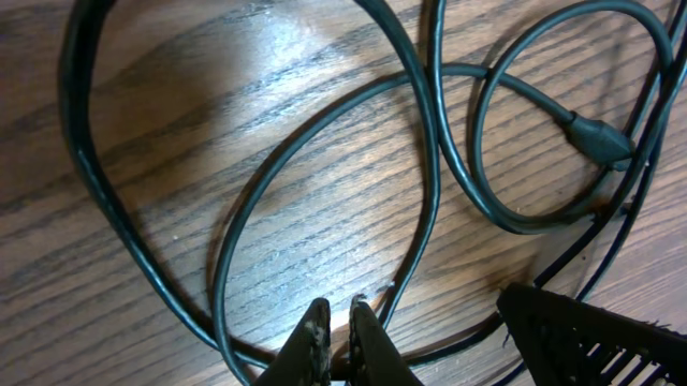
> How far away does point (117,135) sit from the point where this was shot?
3.6 inches.
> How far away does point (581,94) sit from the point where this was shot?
5.8 inches.
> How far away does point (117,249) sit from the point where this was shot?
4.0 inches.
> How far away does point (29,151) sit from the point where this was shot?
3.4 inches.
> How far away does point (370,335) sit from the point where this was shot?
2.8 inches.
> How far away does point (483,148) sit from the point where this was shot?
5.4 inches.
